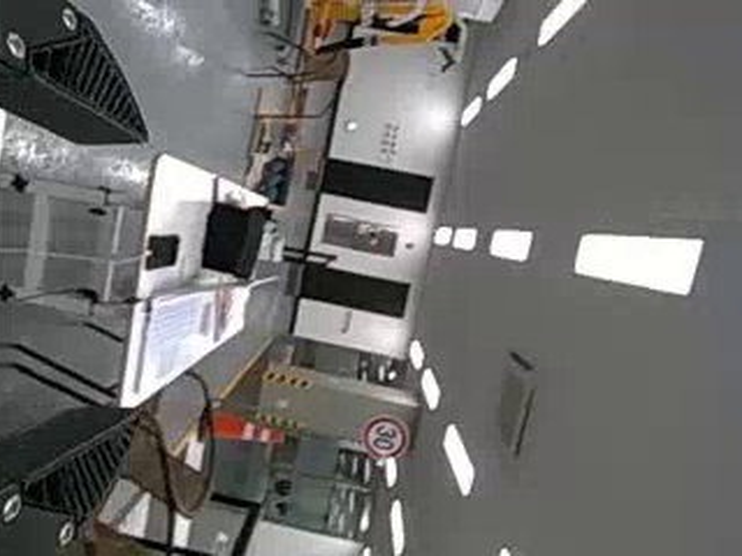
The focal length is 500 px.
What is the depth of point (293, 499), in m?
9.984
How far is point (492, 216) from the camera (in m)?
5.912
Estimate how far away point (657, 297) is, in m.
2.570
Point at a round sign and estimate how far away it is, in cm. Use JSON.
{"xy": [388, 432], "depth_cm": 521.6}
